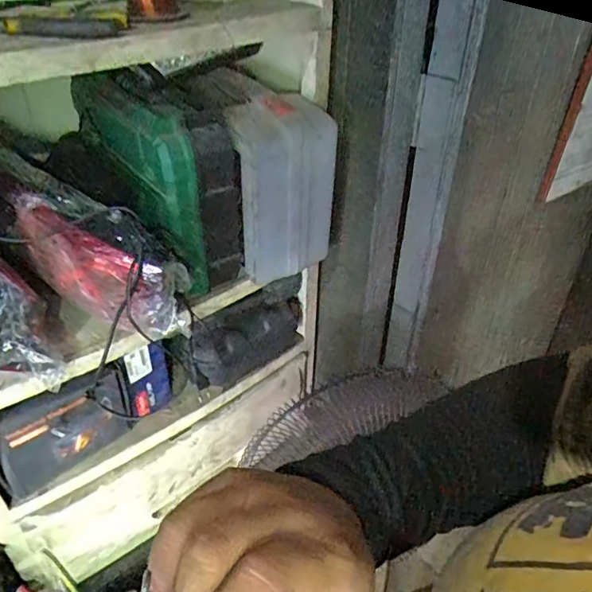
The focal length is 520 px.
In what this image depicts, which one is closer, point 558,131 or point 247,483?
point 247,483

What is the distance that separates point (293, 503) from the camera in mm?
214

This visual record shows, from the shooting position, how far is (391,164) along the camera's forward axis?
0.773m

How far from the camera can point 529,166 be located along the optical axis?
893 millimetres

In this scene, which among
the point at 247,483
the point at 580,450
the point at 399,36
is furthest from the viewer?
the point at 399,36

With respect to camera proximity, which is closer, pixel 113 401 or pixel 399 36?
pixel 399 36

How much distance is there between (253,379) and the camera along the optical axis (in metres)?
0.963

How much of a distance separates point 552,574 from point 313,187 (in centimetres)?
64.2

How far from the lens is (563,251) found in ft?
3.918

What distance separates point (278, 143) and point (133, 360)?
39.6 cm

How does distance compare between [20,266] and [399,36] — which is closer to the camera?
[399,36]

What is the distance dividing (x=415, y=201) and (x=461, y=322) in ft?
1.206

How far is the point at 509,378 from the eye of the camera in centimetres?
36.5

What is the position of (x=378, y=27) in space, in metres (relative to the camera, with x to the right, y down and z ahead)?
(0.099, -0.323, 0.626)

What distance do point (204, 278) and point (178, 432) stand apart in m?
0.288

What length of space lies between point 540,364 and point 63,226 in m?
0.513

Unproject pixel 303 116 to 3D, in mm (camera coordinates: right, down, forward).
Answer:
(10, -235, 683)

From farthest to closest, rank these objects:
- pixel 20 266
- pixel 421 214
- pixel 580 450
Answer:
pixel 421 214, pixel 20 266, pixel 580 450

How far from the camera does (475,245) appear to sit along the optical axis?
3.229 feet

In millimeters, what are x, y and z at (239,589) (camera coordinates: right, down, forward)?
(-19, 97, 172)

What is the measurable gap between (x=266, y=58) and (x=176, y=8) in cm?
20.3

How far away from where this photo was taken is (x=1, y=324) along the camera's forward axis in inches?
23.62

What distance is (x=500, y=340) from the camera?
4.056 ft
